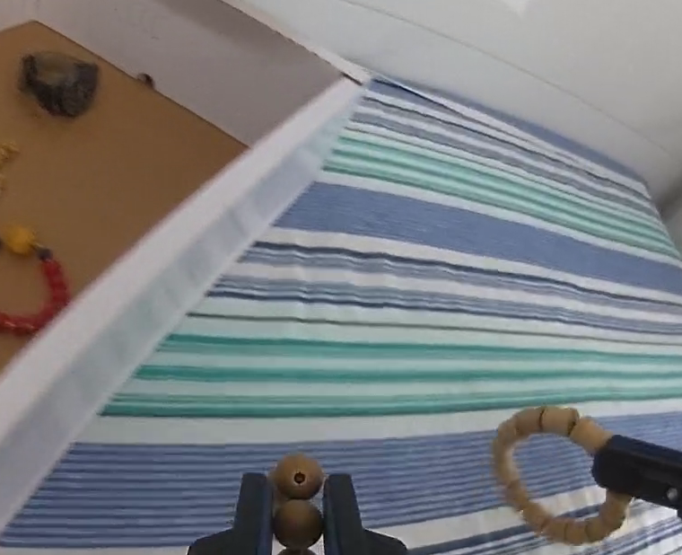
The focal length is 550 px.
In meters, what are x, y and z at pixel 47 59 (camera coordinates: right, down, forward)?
(-0.219, -0.175, 0.359)

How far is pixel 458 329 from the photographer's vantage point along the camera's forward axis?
1.314 ft

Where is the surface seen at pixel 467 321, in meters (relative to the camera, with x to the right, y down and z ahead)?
(0.095, 0.031, 0.410)

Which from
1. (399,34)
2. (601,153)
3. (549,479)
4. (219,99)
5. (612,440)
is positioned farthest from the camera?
(601,153)

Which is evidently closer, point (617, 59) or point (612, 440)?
point (612, 440)

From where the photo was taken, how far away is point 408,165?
49.8cm

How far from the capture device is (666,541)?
0.37 metres

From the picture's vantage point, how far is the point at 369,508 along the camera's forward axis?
0.29m

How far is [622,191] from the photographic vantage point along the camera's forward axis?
712 mm

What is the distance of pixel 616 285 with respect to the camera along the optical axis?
0.55 m

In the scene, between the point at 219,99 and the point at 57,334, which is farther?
the point at 219,99

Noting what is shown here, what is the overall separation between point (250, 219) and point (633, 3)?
54.3cm

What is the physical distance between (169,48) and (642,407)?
1.653 ft

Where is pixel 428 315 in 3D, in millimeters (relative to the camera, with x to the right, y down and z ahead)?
(63, 27, 395)

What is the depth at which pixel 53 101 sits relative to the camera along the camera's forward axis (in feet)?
1.11

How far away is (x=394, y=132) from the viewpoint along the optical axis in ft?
1.71

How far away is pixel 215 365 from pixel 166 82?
241 mm

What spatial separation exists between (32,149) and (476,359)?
34.6 centimetres

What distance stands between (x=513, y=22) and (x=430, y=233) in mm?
294

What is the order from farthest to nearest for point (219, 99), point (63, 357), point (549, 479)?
1. point (219, 99)
2. point (549, 479)
3. point (63, 357)

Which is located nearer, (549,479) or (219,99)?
(549,479)

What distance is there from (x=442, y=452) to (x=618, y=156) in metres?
0.63

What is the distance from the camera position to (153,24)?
14.90 inches
